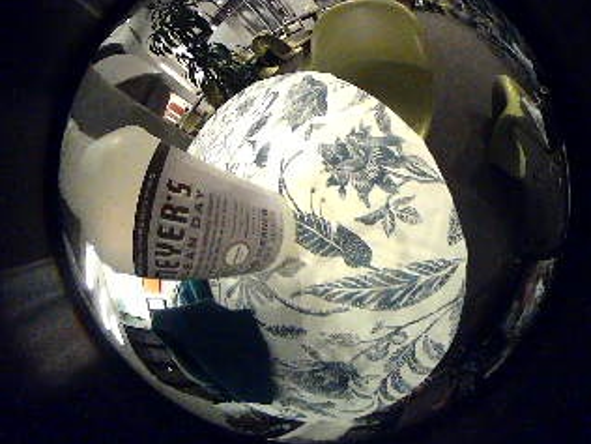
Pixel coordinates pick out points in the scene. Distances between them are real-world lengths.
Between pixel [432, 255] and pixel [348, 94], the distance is 18 cm.
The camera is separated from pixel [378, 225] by 9 cm.
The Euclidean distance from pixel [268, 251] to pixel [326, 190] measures 7 cm.
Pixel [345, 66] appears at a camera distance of 27 cm.
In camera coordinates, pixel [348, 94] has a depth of 11 cm.
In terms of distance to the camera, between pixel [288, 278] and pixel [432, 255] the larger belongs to pixel [288, 278].
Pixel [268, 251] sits 10 cm from the camera.
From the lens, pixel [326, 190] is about 12 cm away.
